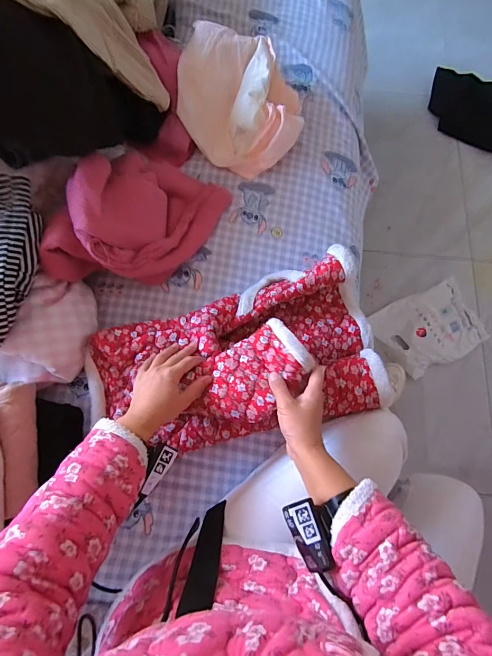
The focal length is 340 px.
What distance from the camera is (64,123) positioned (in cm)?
54.5

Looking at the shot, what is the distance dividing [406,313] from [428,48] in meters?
1.514

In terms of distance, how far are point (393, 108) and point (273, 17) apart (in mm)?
960

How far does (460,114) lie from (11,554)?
7.054ft

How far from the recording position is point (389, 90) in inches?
65.35

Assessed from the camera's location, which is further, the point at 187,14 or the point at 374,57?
the point at 374,57

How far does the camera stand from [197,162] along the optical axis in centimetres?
78.5

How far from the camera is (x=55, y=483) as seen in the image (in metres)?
0.375

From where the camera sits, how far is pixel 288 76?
865 millimetres

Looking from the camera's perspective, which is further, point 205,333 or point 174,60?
point 174,60

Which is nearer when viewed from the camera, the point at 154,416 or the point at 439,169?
the point at 154,416

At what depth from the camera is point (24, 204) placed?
0.559 meters

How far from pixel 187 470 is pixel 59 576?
28.4 centimetres

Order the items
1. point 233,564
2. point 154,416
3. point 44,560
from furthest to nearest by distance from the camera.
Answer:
point 154,416 → point 233,564 → point 44,560

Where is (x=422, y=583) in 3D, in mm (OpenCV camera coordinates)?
(165, 239, 320)

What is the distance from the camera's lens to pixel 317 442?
432mm

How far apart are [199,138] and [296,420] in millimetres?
661

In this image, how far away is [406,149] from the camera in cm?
156.9

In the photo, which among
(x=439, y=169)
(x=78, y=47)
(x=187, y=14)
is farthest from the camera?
(x=439, y=169)

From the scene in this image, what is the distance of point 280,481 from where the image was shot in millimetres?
501

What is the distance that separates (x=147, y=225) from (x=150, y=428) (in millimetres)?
386

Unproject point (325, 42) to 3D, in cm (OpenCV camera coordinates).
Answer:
(21.2, -76.3, 91.6)

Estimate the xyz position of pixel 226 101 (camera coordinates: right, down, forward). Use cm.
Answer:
(-4.3, -50.6, 76.8)
